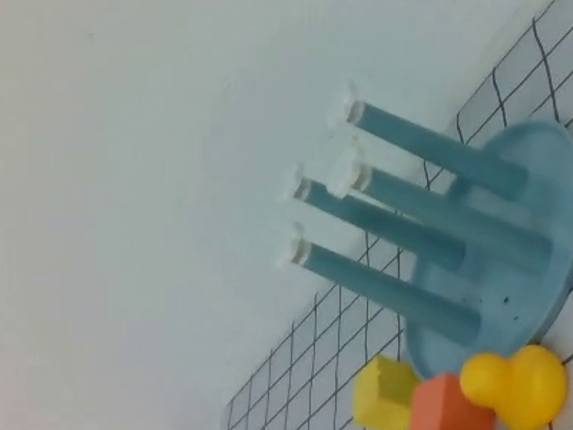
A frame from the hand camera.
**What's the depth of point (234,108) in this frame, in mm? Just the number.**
572

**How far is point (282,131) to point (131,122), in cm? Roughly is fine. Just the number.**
10

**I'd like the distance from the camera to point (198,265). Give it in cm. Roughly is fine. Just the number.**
66

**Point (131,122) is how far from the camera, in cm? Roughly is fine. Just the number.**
58

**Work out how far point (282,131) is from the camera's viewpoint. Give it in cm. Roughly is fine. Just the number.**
58

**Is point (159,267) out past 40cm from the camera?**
yes

